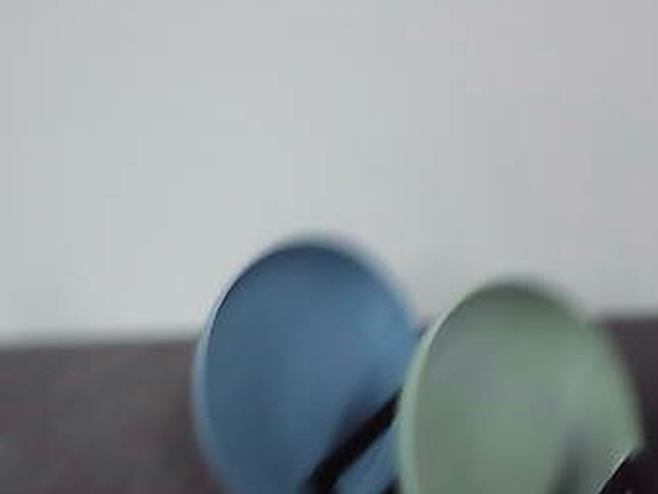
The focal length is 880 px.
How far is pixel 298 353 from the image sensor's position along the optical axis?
0.59m

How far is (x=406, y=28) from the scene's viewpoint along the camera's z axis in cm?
72.1

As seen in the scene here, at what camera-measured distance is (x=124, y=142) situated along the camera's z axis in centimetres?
82.8

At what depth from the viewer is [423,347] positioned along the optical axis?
0.45 m

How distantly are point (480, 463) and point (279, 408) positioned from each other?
5.71 inches

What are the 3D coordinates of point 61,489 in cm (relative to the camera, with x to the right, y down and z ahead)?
(-22.0, 19.9, 70.3)

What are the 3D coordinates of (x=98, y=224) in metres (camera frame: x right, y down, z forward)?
(-0.230, -0.023, 0.877)

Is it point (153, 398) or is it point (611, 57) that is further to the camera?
point (153, 398)

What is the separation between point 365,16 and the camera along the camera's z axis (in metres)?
0.72

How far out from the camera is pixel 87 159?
848 mm

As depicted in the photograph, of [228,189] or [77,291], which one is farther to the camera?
[77,291]

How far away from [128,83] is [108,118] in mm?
41

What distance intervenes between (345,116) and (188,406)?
0.947ft

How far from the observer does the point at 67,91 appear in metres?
0.82

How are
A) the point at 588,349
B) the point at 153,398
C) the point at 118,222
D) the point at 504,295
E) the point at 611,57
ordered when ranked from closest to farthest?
the point at 504,295 < the point at 588,349 < the point at 611,57 < the point at 153,398 < the point at 118,222

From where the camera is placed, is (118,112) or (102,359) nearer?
(118,112)

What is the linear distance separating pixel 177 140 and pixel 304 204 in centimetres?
13.1

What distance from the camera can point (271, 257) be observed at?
1.850 ft

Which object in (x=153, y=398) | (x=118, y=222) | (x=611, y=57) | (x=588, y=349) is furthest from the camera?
(x=118, y=222)

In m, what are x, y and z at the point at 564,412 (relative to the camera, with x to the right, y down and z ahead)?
(0.141, 0.100, 0.538)

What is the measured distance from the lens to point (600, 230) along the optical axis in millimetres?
755

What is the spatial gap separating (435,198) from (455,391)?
31.7 centimetres

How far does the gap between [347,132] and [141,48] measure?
0.20 m
